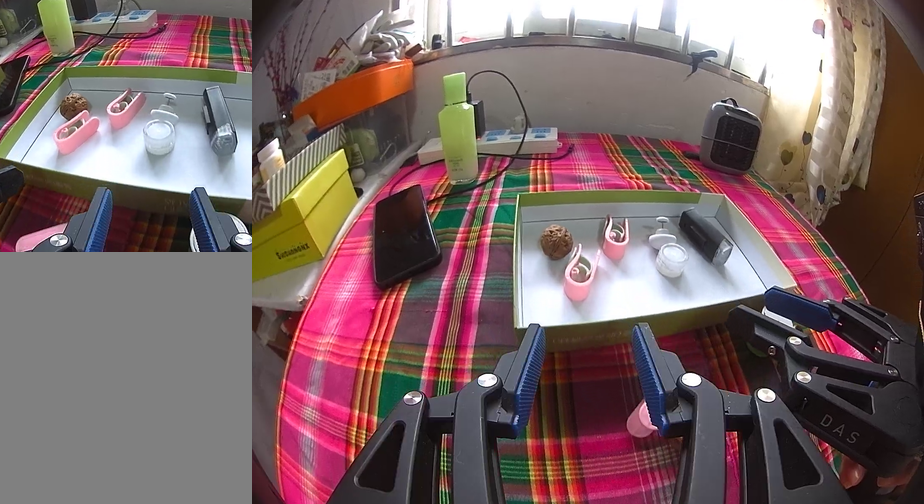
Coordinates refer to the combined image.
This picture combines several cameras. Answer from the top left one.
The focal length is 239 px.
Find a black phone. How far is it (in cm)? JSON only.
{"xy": [0, 93], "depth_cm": 30.7}
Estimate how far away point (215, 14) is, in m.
0.529
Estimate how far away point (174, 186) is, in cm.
18.2
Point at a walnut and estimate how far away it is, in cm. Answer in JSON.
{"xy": [74, 105], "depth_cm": 23.7}
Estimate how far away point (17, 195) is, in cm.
18.9
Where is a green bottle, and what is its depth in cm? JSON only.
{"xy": [55, 14], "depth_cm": 33.8}
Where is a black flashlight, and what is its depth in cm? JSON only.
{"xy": [219, 120], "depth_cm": 19.2}
